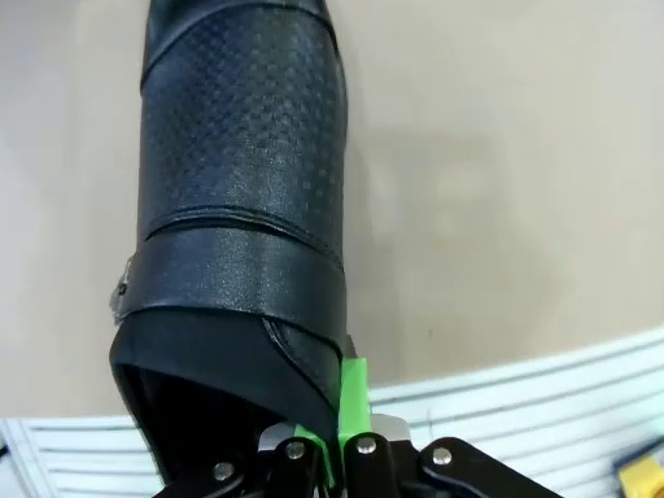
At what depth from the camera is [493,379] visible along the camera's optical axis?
41.4cm

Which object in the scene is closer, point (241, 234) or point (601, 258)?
point (241, 234)

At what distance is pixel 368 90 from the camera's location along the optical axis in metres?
0.249

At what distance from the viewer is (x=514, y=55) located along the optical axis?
0.784 feet

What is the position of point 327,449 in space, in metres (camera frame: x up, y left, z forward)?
(-0.052, 0.001, 0.115)

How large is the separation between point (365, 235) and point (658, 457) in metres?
0.420

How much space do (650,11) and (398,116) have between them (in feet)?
0.613

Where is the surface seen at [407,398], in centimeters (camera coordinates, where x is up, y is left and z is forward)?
(-14.0, -7.1, 42.3)

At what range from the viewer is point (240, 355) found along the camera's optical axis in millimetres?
112

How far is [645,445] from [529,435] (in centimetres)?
15.6

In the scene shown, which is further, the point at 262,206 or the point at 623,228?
the point at 623,228

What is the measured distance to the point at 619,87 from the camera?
9.33 inches

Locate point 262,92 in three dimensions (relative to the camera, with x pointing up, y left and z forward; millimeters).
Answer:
(48, 21, 140)

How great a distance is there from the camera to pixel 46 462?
47.3 cm

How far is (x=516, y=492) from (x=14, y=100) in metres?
0.348

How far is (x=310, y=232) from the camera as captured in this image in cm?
13.2

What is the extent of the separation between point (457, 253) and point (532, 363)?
216mm

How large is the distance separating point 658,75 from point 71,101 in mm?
372

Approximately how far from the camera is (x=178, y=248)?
12.1 cm

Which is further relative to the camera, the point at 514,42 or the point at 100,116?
the point at 100,116

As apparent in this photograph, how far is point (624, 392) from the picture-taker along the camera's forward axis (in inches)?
16.02
